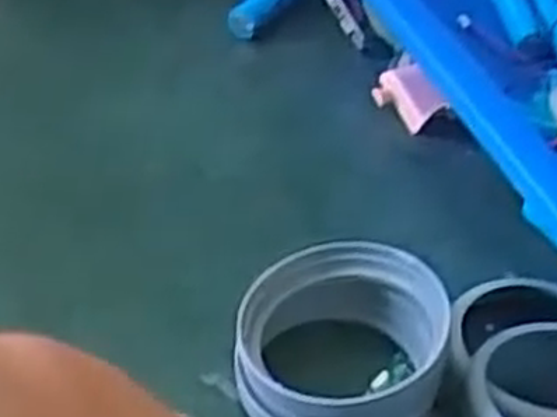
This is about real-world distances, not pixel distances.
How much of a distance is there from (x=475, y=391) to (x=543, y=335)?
0.111ft

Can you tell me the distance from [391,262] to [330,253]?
0.063 ft

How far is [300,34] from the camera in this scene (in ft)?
1.558

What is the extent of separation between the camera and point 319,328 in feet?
1.141

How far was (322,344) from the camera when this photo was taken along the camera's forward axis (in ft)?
1.151

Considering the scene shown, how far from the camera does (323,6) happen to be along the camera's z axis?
477mm

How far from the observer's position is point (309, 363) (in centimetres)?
35.6

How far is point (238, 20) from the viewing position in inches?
17.98

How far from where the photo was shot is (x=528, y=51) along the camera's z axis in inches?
17.26

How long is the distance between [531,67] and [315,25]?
0.096m

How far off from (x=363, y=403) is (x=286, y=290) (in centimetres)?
4.9

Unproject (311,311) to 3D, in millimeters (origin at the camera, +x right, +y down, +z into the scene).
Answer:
(10, 32, 344)

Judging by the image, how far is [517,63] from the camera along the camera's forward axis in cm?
43.6

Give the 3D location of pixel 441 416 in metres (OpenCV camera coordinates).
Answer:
(0.052, 0.066, 0.356)

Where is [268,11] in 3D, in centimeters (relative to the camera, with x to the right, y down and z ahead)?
(-0.5, -8.6, 47.5)

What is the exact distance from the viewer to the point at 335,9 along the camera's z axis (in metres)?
0.470

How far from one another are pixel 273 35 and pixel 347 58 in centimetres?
3.5
